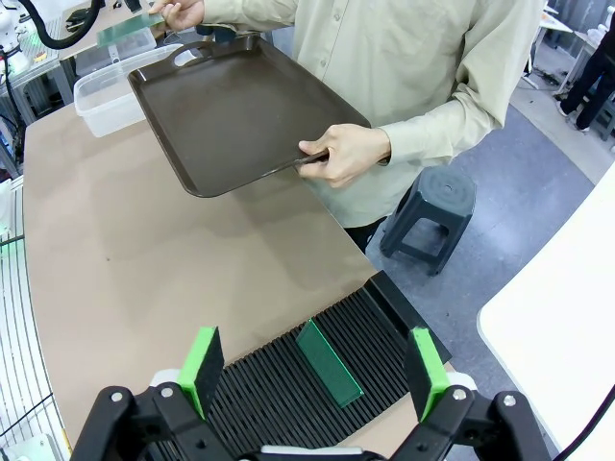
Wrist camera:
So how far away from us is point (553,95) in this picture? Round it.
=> 2.85 m
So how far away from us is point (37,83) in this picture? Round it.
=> 1.62 m
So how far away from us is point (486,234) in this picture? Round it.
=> 1.74 m
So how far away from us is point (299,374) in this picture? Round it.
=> 0.47 m
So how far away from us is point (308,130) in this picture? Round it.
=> 0.53 m
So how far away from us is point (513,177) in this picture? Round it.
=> 2.03 m
